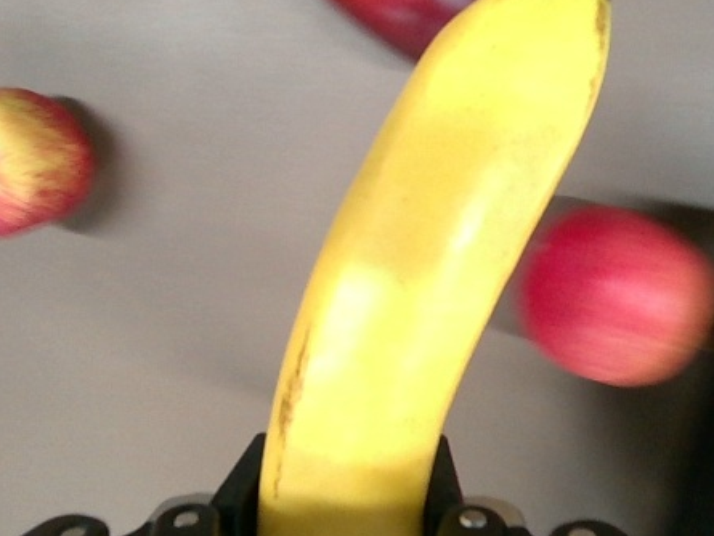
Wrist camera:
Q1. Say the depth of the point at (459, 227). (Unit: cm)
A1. 10.5

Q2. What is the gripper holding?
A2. The gripper is holding a banana.

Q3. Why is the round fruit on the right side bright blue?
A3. The round fruit on the right is not blue; it is pinkish-red.

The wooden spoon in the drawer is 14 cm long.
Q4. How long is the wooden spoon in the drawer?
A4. The wooden spoon in the drawer is 14 cm long.

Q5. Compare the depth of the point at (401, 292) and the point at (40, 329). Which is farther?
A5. point at (40, 329)

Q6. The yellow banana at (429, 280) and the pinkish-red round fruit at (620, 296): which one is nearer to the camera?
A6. yellow banana

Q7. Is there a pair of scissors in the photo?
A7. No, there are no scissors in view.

